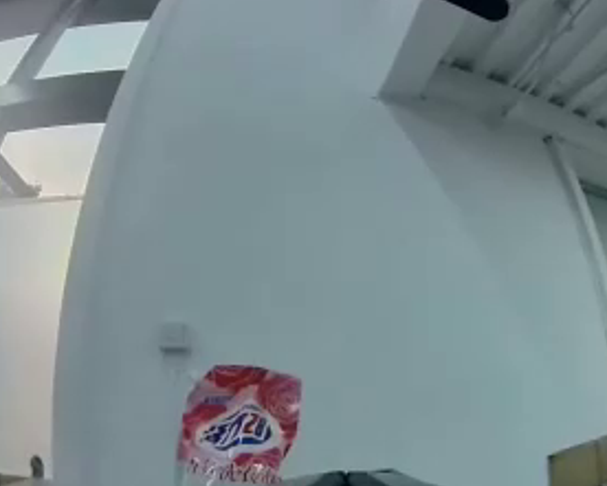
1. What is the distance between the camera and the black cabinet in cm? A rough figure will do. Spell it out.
no black cabinet in this image
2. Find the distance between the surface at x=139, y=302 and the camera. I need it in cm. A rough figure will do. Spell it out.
one hundred eight centimetres
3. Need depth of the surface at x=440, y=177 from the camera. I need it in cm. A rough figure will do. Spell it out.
one hundred fifty-six centimetres
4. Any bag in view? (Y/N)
Y
